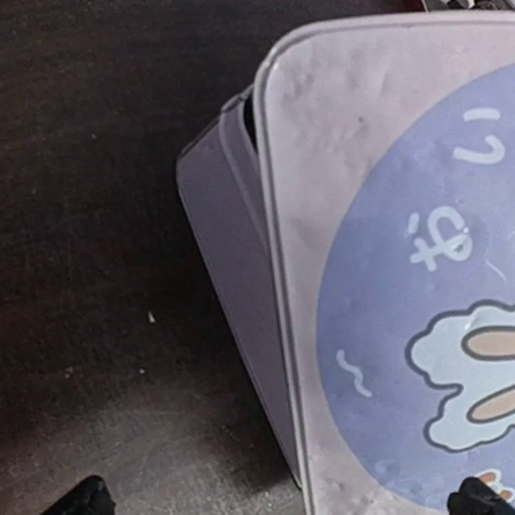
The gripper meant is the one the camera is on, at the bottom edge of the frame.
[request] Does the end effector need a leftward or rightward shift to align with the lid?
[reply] right
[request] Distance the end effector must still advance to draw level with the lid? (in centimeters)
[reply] 4.2 cm
